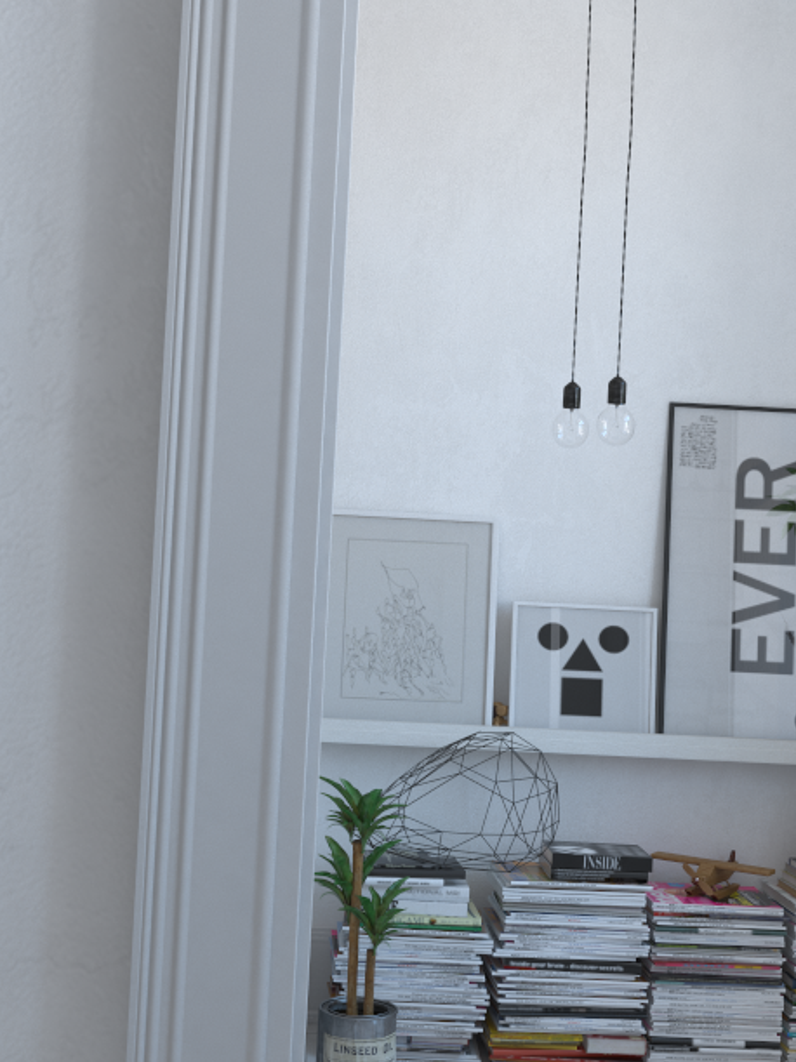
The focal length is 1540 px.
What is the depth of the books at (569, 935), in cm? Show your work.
Endpoints: (491, 931), (648, 935)
Actual span ≈ 37.7 cm
Apparent span = √((648 − 491)² + (935 − 931)²) = 157 px
Distance = focal length × actual span / apparent span = 1540 × 37.7 / 157 = 369.8 cm
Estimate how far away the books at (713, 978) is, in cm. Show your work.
Endpoints: (644, 975), (782, 982)
Actual span ≈ 33.0 cm
Apparent span = √((782 − 644)² + (982 − 975)²) = 138 px
Distance = focal length × actual span / apparent span = 1540 × 33.0 / 138 = 368.3 cm
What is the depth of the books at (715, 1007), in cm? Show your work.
Endpoints: (648, 1009), (782, 1013)
Actual span ≈ 32.2 cm
Apparent span = √((782 − 648)² + (1013 − 1009)²) = 134 px
Distance = focal length × actual span / apparent span = 1540 × 32.2 / 134 = 370.1 cm
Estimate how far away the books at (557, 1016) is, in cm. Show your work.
Endpoints: (489, 1016), (643, 1020)
Actual span ≈ 36.7 cm
Apparent span = √((643 − 489)² + (1020 − 1016)²) = 154 px
Distance = focal length × actual span / apparent span = 1540 × 36.7 / 154 = 367.0 cm
